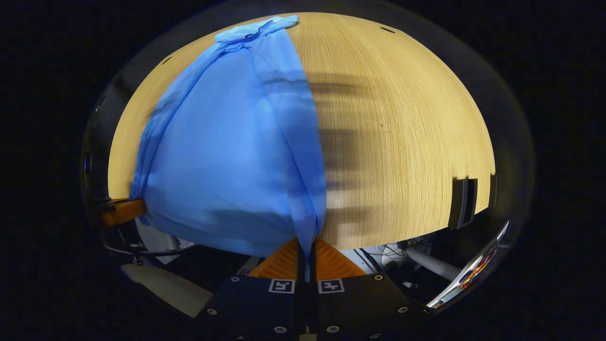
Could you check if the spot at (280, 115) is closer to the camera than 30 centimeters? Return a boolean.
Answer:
true
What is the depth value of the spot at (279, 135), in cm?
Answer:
Depth: 14.0 centimeters.
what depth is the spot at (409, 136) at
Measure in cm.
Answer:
Close to 13.4 centimeters.
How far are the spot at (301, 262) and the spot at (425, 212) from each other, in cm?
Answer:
Straight line: 14.7 centimeters.
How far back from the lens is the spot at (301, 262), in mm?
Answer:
97 millimeters, roughly.
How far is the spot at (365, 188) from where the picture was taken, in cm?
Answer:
The camera is 13.4 centimeters from the spot at (365, 188).
